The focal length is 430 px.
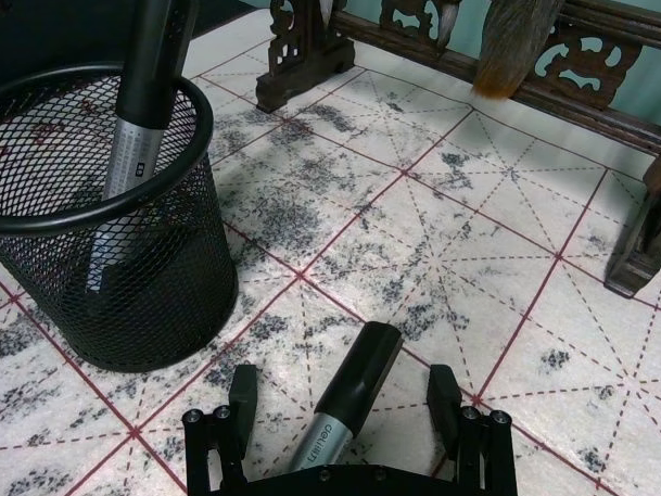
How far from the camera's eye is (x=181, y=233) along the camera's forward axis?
0.481ft

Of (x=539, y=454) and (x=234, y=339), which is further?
(x=234, y=339)

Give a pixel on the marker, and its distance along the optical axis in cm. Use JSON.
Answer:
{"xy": [360, 365], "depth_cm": 17.1}

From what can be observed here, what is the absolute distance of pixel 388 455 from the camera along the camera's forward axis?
166 mm

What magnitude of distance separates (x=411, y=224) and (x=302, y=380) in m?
0.107

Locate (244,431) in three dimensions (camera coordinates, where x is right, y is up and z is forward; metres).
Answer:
(-0.028, -0.060, 0.138)

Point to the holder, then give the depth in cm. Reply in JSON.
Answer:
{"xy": [142, 292], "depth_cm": 14.9}

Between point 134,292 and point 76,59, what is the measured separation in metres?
0.311

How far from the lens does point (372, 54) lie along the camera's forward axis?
37.3 cm

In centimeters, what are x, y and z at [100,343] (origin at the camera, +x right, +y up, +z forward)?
(-9.0, -3.7, 16.5)

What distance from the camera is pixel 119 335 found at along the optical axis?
161 millimetres

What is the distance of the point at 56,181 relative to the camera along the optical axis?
19.1 cm

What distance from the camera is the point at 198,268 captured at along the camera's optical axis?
6.48 inches

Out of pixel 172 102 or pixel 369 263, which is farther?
pixel 369 263

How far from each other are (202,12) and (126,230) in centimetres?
38.5

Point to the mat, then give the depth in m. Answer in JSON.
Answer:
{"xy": [467, 255], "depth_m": 0.228}

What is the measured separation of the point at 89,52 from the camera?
0.365m

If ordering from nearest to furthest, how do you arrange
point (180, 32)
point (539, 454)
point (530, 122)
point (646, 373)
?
1. point (180, 32)
2. point (539, 454)
3. point (646, 373)
4. point (530, 122)

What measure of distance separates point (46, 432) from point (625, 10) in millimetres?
302

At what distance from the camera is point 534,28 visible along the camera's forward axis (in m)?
0.191
